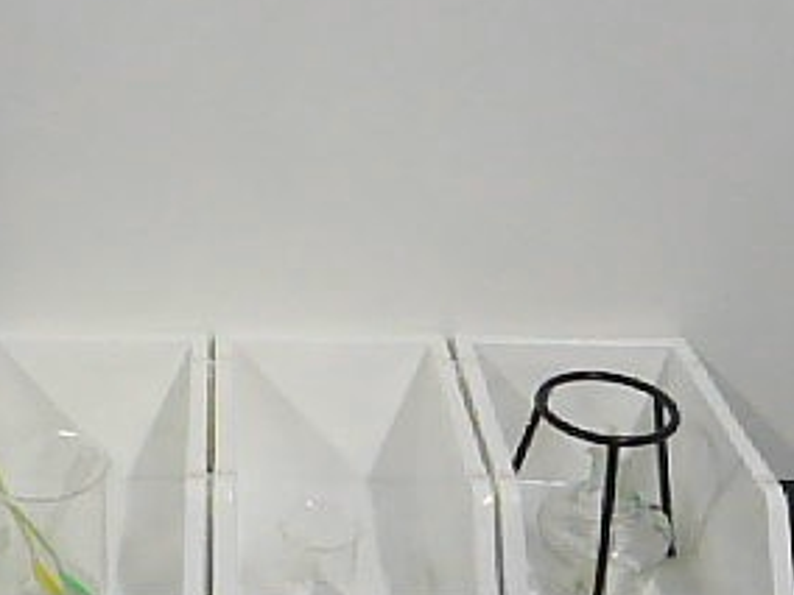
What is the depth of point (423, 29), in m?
0.839
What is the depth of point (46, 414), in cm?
93.4
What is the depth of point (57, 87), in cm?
85.3
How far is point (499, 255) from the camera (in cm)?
89.3
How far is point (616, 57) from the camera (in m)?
0.843
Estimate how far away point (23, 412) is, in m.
0.933
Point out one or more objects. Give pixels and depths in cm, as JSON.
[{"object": "clear glass flask", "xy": [568, 554], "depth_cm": 84.4}, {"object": "black wire tripod stand", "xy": [596, 372], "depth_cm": 91.1}, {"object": "small clear glass beaker", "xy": [317, 551], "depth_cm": 87.3}]
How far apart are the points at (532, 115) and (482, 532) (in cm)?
26.9
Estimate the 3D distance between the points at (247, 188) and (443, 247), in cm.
13.3
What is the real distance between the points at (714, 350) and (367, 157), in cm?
27.4
